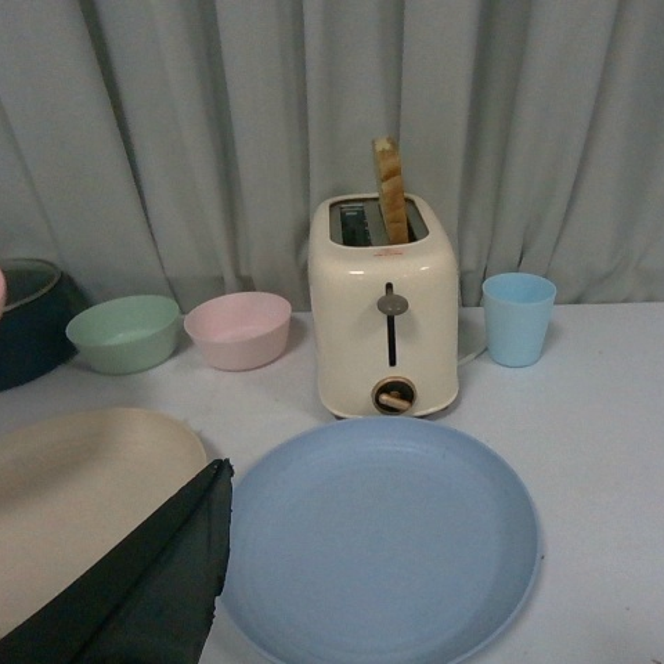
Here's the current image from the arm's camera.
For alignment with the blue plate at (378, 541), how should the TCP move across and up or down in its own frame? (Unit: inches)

The alignment correction needed for the blue plate at (378, 541) in the gripper's own frame is 0.7 inches to the left and 10.2 inches down.

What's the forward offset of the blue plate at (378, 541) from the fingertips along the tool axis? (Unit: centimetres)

Estimated 19.7 centimetres.

